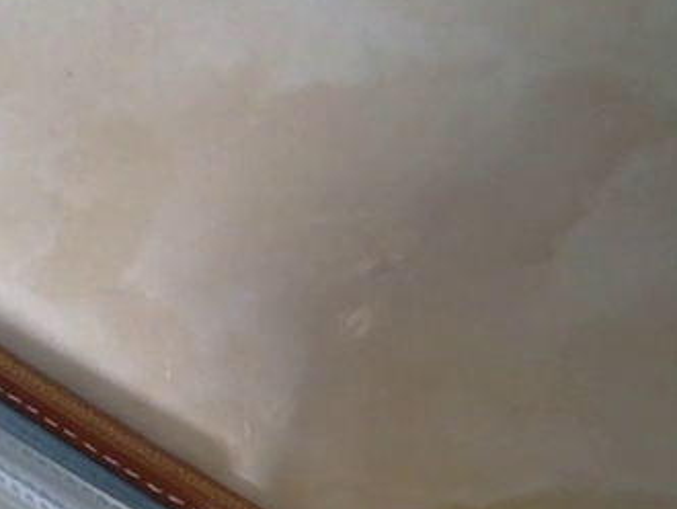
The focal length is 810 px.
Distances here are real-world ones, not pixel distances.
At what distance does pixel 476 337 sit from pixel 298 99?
24 millimetres

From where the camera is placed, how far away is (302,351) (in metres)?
0.076

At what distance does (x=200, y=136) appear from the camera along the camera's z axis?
7.3 cm

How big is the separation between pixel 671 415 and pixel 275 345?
0.111 feet

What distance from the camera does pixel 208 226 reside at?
76 mm

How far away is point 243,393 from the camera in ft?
0.264

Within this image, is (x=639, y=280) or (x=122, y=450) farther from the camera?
(x=122, y=450)

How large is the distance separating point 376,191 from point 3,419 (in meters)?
0.054

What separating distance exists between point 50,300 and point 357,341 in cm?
3.8

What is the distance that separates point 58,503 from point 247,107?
4.7 cm

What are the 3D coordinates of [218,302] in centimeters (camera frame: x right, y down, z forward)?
(-1.2, 0.5, 7.8)

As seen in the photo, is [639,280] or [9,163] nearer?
[639,280]

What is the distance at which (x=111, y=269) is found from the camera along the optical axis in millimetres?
83

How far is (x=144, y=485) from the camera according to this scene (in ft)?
0.282

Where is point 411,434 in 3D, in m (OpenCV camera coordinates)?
(0.007, 0.016, 0.073)

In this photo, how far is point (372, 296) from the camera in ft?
0.233

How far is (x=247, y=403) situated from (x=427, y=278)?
0.080 feet

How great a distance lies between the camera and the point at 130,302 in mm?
84

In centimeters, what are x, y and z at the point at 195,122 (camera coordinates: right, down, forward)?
(-1.3, -1.2, 7.3)

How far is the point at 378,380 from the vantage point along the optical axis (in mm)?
73
